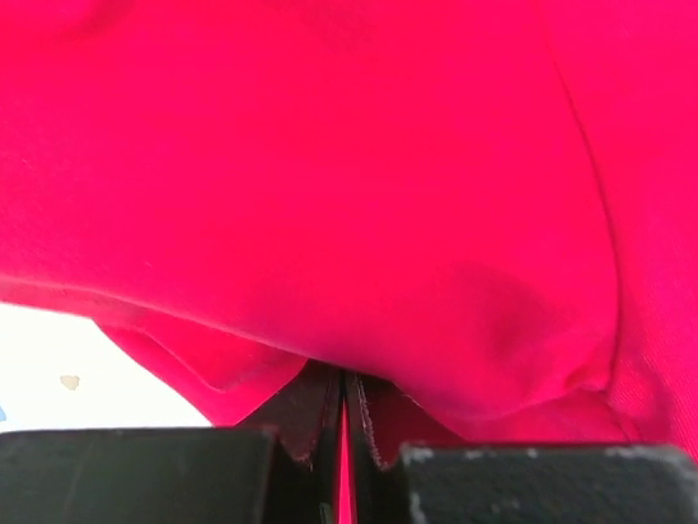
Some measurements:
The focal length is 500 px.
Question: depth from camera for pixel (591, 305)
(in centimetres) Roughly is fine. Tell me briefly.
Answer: The depth of pixel (591, 305) is 11 cm.

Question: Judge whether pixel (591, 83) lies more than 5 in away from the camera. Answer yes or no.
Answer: no

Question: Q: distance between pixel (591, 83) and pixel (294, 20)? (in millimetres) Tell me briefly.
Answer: Pixel (591, 83) and pixel (294, 20) are 61 mm apart.

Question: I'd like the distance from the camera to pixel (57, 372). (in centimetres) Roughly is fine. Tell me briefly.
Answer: In camera coordinates, pixel (57, 372) has a depth of 19 cm.

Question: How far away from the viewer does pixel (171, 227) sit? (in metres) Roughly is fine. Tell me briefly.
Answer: Pixel (171, 227) lies at roughly 0.12 m from the camera.

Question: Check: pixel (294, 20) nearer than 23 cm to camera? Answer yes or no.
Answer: yes

